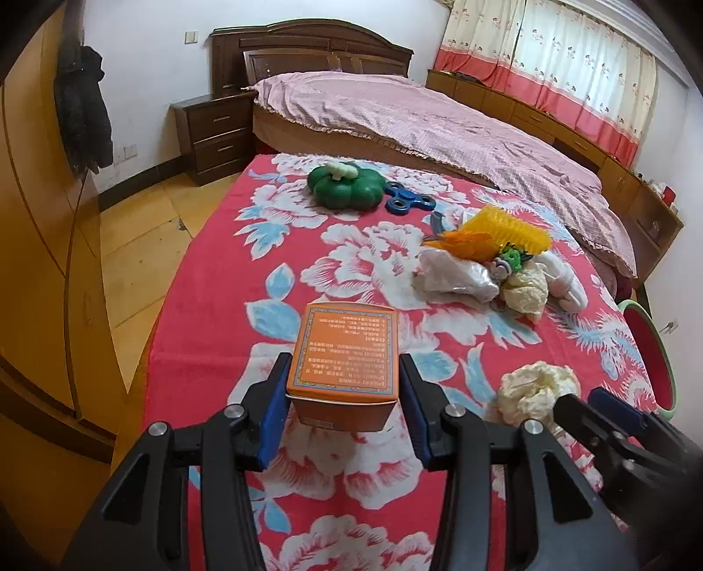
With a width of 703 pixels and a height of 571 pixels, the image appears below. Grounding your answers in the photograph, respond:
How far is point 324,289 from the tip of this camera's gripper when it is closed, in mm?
94

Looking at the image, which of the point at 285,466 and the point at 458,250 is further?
the point at 458,250

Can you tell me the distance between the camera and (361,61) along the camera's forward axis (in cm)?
169.5

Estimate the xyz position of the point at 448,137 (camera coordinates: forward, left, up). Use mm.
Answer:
(798, -355, 541)

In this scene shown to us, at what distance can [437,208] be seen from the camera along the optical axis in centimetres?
32.5

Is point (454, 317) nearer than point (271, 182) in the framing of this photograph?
Yes

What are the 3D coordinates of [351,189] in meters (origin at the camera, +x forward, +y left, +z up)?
(0.282, -0.004, 0.111)

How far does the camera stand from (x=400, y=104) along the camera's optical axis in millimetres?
1247

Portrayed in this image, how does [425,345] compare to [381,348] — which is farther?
[425,345]

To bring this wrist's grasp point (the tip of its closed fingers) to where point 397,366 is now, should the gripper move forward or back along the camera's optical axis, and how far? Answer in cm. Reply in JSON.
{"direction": "back", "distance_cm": 2.5}

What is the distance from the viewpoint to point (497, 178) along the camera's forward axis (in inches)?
26.92

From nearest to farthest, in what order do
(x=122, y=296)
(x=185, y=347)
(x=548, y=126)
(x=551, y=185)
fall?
(x=185, y=347) < (x=551, y=185) < (x=122, y=296) < (x=548, y=126)

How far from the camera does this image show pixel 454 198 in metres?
0.355

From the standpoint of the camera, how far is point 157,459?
4.9 cm

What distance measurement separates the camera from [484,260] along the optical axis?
218 mm

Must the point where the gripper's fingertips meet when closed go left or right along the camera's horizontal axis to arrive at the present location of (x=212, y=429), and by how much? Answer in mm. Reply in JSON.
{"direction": "left", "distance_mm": 40}

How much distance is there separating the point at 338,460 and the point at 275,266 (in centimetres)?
16.1

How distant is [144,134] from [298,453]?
6.099 ft

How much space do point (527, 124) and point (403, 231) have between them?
9.963 ft

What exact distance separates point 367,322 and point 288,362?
39 mm

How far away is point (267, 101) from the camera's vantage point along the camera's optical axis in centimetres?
114.6

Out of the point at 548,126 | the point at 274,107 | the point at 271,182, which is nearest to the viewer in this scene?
the point at 271,182

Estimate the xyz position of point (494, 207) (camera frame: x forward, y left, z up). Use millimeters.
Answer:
(202, -127, 72)

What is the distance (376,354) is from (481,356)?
124mm

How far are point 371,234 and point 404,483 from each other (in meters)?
0.222

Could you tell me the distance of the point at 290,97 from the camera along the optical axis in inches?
43.99

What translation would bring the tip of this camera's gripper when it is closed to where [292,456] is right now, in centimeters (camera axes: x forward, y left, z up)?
(0.1, 3.1, -6.0)
